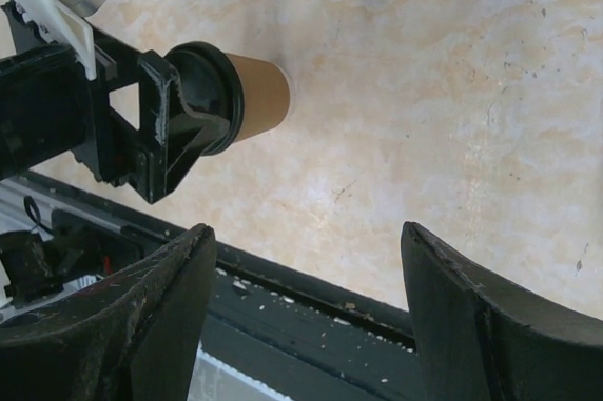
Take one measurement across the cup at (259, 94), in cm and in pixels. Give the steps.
Actual size ≈ 6.3 cm
Opposite edges: (256, 59), (264, 132)
Size in pixels = √((264 − 256)² + (132 − 59)²) = 73 px
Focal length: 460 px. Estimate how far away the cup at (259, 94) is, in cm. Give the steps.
Depth = focal length × actual size / size in pixels = 460 × 6.3 / 73 = 39.7 cm
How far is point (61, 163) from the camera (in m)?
0.656
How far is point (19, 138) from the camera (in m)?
0.222
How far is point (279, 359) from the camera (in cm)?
49.1
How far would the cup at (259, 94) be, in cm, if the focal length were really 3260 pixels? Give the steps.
Depth = focal length × actual size / size in pixels = 3260 × 6.3 / 73 = 281.3 cm
